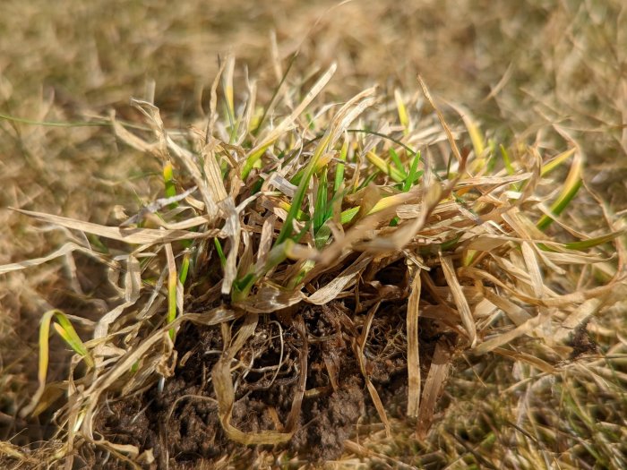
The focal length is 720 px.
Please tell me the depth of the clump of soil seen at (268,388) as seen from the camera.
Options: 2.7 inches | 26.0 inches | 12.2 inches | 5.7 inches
5.7 inches
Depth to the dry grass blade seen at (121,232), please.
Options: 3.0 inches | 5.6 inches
5.6 inches
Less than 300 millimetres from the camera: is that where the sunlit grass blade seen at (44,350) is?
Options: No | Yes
Yes
